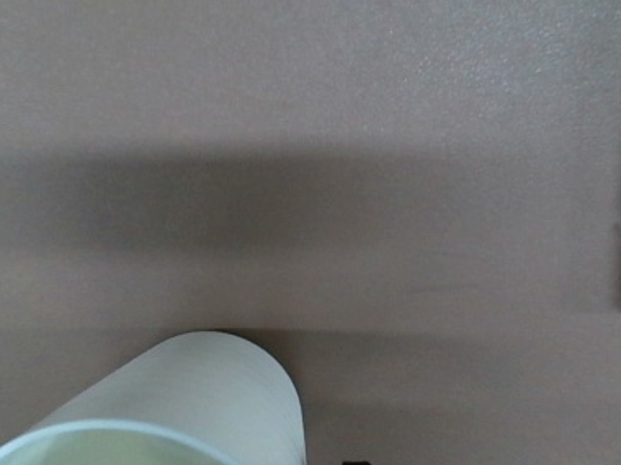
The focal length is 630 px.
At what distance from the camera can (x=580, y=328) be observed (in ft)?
0.611

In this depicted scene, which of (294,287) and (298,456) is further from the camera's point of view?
(294,287)

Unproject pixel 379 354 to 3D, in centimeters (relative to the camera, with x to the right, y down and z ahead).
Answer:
(2.1, 3.8, 19.2)

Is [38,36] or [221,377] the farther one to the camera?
[38,36]

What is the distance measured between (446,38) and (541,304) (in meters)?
0.082

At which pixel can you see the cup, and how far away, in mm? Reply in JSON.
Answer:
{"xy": [187, 431], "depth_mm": 119}

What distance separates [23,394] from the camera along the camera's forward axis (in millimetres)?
201

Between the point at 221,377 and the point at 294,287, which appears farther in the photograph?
the point at 294,287

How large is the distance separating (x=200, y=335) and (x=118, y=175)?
5.3 cm

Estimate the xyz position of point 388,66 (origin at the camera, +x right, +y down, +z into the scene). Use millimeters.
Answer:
(22, -46, 177)

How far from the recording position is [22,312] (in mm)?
196

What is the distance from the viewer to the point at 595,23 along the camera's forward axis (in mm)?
172

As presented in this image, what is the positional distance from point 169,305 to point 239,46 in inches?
3.10

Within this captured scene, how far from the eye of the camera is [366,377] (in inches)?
7.61

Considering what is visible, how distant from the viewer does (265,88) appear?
0.180 meters

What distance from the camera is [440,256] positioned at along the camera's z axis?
0.608 feet

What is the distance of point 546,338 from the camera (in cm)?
18.8

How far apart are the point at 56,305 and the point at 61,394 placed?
2.9 cm
